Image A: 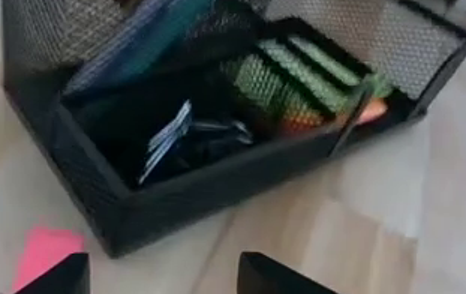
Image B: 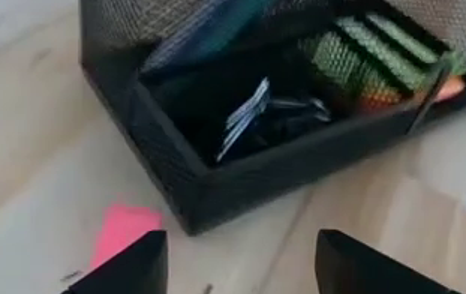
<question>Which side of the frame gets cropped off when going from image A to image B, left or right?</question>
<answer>right</answer>
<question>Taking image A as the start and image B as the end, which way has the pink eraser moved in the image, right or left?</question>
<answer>right</answer>
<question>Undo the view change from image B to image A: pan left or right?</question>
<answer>left</answer>
